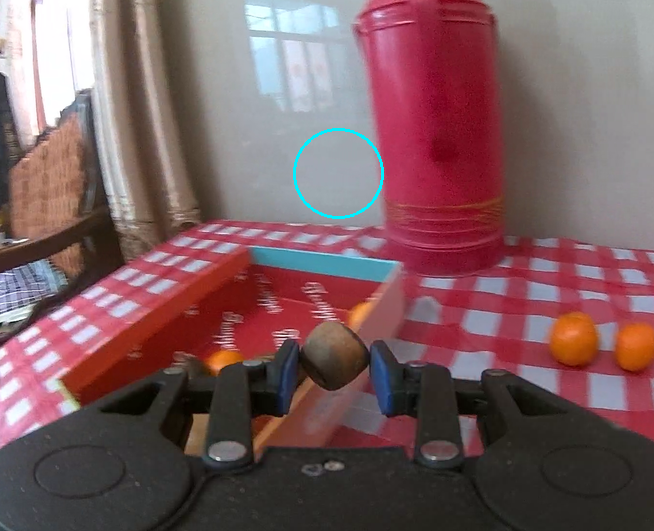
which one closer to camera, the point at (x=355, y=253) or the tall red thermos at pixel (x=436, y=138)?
tall red thermos at pixel (x=436, y=138)
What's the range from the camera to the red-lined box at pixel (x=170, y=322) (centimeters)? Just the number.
29
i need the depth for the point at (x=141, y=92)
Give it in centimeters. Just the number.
61
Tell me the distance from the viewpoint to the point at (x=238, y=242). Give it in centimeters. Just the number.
55
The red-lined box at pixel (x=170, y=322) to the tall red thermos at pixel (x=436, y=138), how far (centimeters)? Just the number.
29
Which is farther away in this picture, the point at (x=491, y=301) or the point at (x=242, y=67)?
point at (x=242, y=67)
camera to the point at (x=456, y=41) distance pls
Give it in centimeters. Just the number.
26
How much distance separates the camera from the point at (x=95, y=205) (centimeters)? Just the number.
75
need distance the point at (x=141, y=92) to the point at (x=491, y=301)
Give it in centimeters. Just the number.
72
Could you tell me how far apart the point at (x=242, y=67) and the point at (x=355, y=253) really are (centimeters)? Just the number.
41
